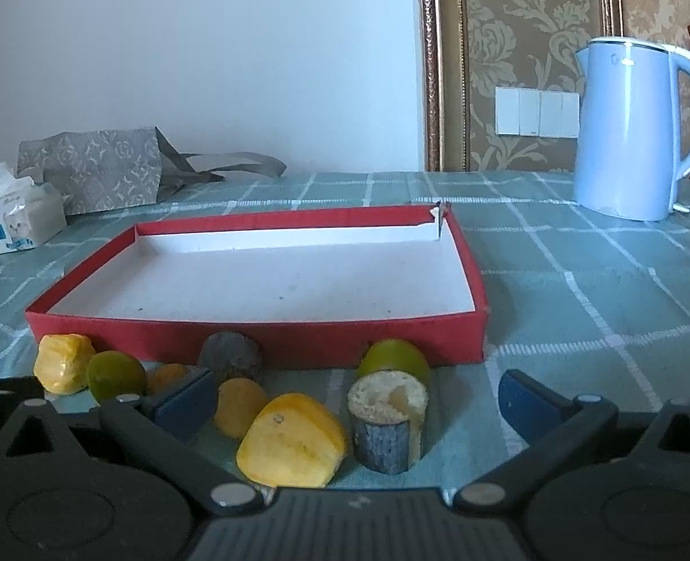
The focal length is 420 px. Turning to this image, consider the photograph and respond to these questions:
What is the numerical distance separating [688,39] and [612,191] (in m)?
0.645

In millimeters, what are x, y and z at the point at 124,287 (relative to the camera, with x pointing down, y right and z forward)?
(7, -200, 351)

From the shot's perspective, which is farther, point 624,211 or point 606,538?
point 624,211

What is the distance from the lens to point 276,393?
227mm

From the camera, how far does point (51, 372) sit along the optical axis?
0.218 m

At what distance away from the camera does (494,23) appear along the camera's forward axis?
0.632 m

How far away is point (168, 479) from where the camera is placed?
0.062m

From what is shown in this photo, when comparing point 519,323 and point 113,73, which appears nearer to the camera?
point 519,323

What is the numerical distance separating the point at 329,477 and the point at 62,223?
594 millimetres

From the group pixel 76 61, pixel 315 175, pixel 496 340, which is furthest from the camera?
pixel 76 61

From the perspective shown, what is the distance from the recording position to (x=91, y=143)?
0.555m

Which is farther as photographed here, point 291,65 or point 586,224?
point 291,65

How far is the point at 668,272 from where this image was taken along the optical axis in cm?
31.6

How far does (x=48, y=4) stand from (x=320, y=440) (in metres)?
1.188

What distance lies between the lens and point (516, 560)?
0.042 m

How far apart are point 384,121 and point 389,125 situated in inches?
0.49

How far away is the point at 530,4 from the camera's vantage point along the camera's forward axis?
609mm

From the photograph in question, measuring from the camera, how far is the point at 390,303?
0.302 m

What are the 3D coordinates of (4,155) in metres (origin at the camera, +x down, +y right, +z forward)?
(-0.343, -0.964, 0.878)

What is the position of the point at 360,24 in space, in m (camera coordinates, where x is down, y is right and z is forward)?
(-0.504, 0.027, 0.735)

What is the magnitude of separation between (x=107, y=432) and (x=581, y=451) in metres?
0.096

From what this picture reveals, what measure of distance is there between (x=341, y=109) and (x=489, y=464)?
773mm

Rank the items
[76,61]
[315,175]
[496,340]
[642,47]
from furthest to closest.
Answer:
[76,61] → [315,175] → [642,47] → [496,340]
